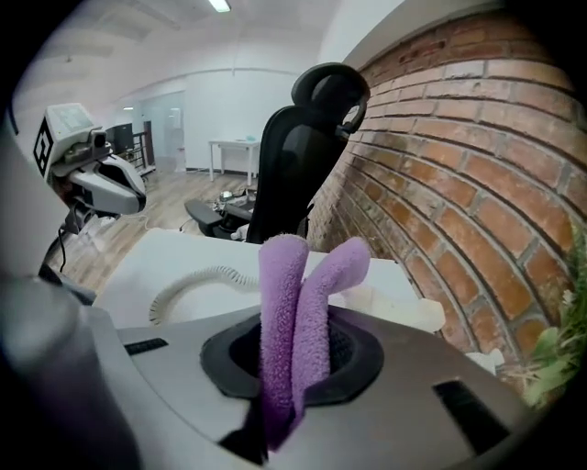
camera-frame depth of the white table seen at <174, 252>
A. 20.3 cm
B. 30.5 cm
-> A
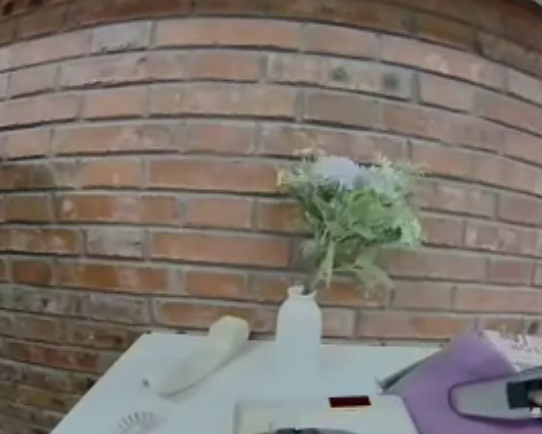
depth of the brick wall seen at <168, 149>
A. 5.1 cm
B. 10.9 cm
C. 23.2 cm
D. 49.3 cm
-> D
